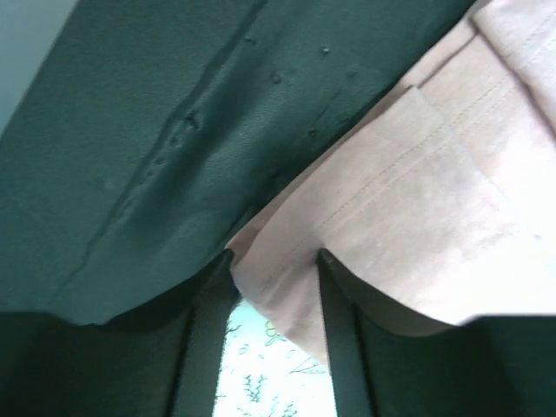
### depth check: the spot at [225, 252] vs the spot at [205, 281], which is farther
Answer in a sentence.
The spot at [225, 252] sits farther back.

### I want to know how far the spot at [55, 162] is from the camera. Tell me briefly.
14.2 centimeters, roughly.

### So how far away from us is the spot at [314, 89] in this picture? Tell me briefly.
Roughly 13.6 centimeters.

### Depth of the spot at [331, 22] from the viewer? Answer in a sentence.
It's about 12.9 centimeters away.

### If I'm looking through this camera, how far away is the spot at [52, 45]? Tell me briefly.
Maybe 13.1 centimeters.

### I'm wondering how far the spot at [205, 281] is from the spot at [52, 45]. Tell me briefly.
Somewhere around 11.1 centimeters.

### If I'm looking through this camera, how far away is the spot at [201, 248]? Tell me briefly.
Around 15.2 centimeters.

